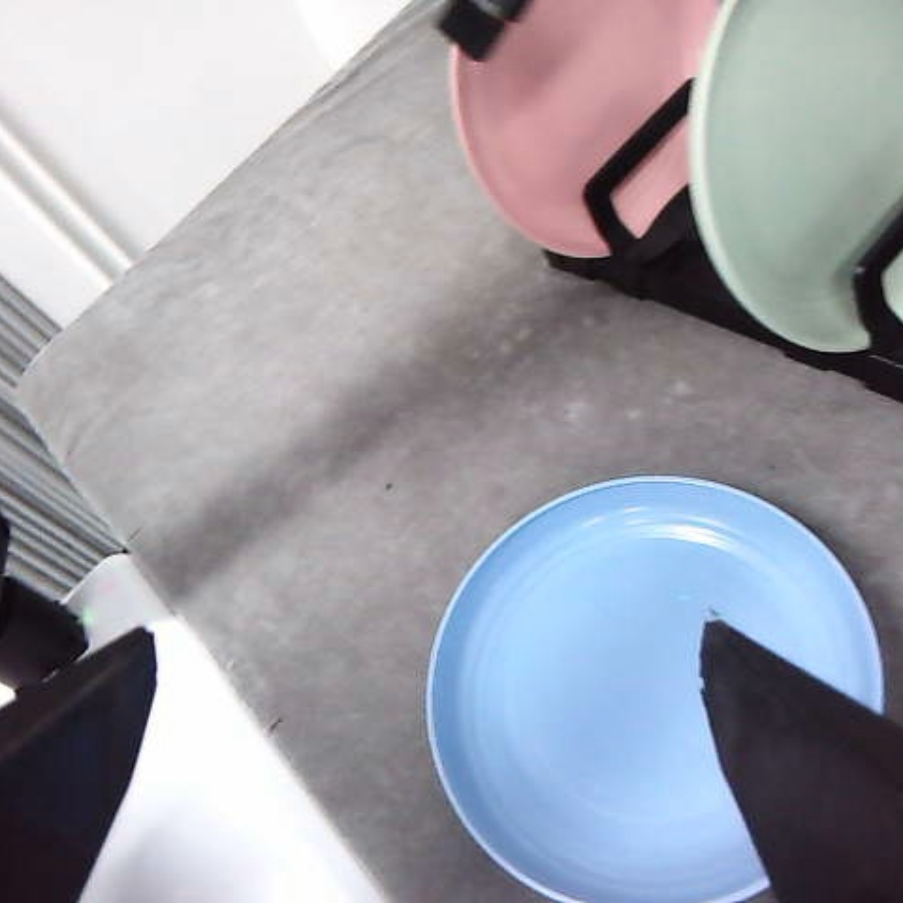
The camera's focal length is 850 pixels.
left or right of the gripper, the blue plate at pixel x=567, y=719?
My answer: right.
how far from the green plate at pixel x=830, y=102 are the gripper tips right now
About 38.4 cm straight-line.
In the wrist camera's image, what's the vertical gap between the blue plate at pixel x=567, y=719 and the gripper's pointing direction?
I'd say 18.6 cm down.
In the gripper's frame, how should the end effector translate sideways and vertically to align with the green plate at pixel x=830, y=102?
Move the gripper 18.7 cm right and 7.9 cm up.
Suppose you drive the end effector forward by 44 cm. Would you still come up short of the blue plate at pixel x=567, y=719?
No
